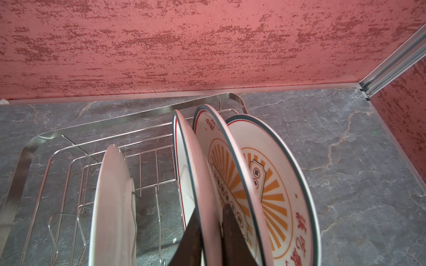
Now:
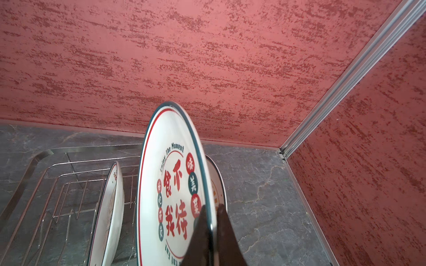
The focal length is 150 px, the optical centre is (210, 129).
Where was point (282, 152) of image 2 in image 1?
[364, 89]
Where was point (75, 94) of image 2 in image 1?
[65, 53]
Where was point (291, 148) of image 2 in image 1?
[384, 80]
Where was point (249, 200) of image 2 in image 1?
[317, 167]
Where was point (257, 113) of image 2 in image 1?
[333, 25]
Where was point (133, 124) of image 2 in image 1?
[147, 82]
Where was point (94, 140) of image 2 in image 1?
[110, 108]
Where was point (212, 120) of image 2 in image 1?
[252, 55]
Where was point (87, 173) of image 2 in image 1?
hidden
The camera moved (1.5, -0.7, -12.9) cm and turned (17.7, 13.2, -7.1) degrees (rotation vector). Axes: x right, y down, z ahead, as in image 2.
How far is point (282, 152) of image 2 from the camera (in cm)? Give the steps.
In image 1: (364, 89)
Lens distortion: small
With the camera's turn undone = (364, 89) rotated by (-17.7, -13.2, 7.1) degrees = (305, 153)
Shift in x = 305 - 282 = 23 px
Pixels from centre = 305 - 210 = 95 px
Depth = (focal length * move right - pixels from centre * move ahead) / shift = (150 * 1.5 - 95 * (-12.9)) / 23 = (225 - (-1225.5)) / 23 = 1450.5 / 23 = 63.1 cm
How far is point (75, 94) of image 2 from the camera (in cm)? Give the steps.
In image 1: (65, 53)
Lens distortion: small, but non-square pixels can throw off triangulation
Estimated depth: about 38.9 cm
